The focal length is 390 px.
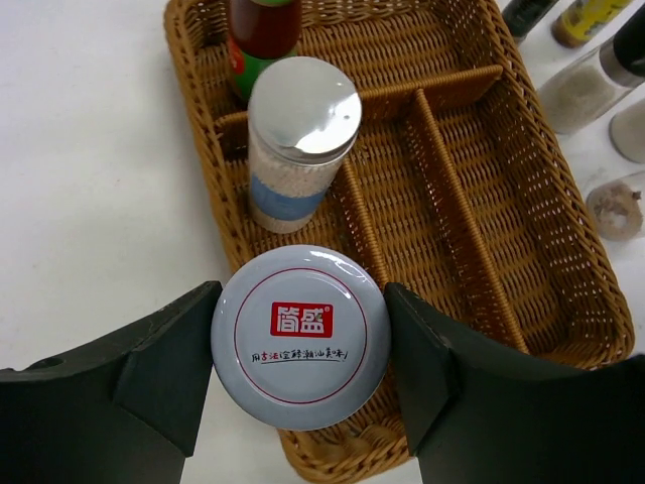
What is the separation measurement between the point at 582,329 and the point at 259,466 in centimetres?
29.9

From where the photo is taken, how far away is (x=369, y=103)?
32.9cm

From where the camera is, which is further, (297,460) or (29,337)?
(29,337)

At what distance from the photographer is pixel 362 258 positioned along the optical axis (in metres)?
0.327

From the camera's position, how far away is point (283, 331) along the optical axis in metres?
0.124

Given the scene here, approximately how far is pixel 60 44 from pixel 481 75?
0.377 m

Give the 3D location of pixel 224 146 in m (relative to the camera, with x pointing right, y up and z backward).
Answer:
(-0.075, 0.083, -0.323)

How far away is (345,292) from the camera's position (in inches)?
5.05

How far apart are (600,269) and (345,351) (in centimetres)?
30.0

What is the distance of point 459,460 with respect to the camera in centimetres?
7.5

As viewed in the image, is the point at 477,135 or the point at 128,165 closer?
the point at 128,165

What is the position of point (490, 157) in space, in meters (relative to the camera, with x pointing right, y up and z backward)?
(0.172, 0.088, -0.384)

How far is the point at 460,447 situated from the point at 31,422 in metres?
0.071

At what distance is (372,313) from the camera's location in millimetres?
126

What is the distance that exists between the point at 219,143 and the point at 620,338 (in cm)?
35.4

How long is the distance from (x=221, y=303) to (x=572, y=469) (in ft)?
0.334

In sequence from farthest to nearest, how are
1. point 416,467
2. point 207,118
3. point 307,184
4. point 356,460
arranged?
point 416,467, point 207,118, point 356,460, point 307,184

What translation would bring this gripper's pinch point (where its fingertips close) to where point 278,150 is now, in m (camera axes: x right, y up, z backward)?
(-0.014, 0.065, -0.049)

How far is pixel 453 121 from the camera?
1.276 ft

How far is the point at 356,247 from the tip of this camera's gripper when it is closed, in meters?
0.191

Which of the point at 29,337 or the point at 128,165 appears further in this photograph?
the point at 128,165

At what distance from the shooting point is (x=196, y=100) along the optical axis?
29.9cm

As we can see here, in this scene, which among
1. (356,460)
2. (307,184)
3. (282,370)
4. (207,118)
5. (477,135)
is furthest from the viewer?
(477,135)

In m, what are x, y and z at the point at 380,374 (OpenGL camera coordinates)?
(0.021, -0.040, -0.124)

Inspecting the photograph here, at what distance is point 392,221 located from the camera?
355 mm

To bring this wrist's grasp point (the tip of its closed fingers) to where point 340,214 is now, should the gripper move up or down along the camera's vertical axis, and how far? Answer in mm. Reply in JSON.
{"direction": "up", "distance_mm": 46}

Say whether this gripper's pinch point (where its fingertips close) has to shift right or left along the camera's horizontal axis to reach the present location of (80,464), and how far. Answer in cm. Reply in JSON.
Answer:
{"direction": "left", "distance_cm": 3.5}
